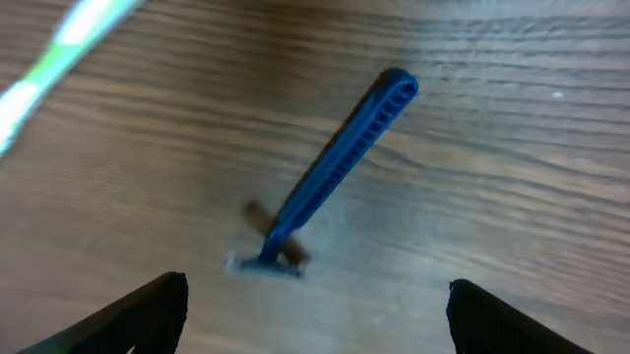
[INFO] the pale green toothbrush in-plane fingertip correction: left: 8.7 centimetres and up: 7.5 centimetres
[INFO] the pale green toothbrush depth along approach from the fingertips: 7.0 centimetres
